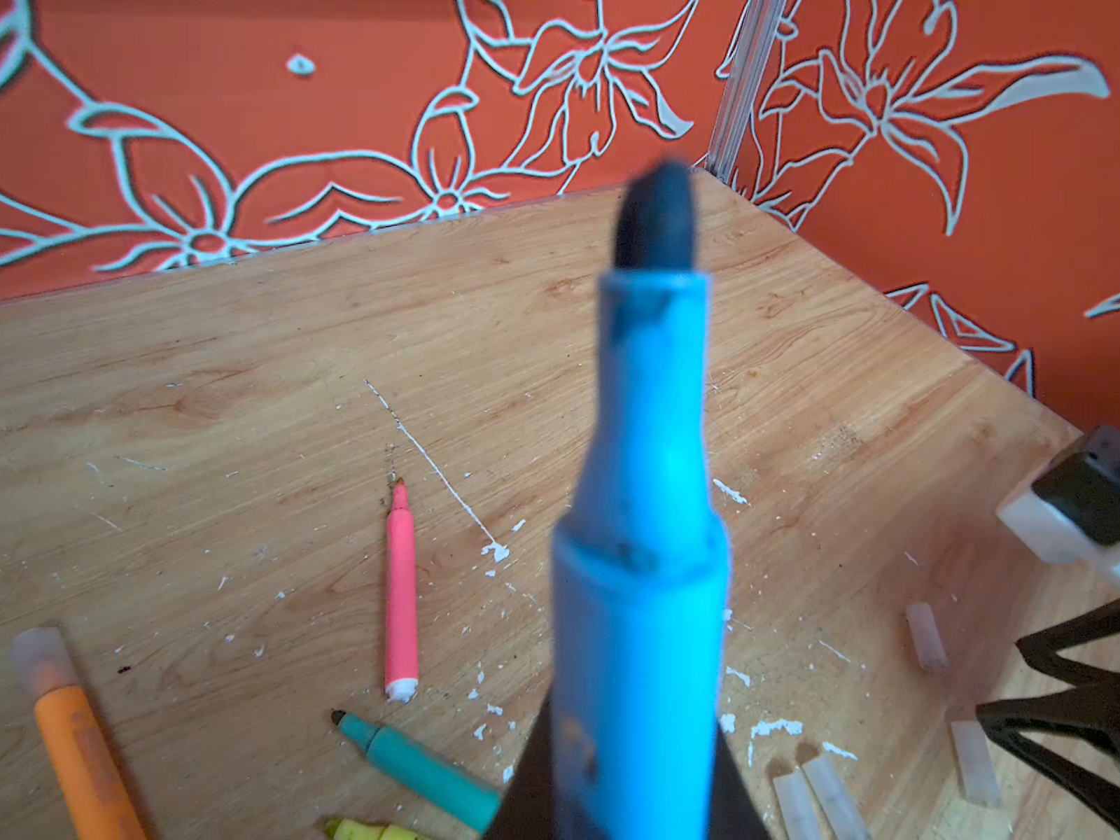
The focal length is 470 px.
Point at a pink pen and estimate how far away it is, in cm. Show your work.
Location: (401, 596)
Edges: (401, 700), (403, 483)
Apparent span = sqrt((403 - 401)^2 + (700 - 483)^2) = 217 px
Real span: about 11.8 cm
Depth = focal length * real span / apparent span = 470 * 11.8 / 217 = 25.6 cm
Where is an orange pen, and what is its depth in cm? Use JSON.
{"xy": [77, 743], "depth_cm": 20.6}
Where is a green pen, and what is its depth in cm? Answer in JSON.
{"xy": [421, 763], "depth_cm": 21.8}
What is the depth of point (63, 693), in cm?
21.5
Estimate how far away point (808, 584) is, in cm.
32.2
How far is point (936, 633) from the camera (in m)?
0.301
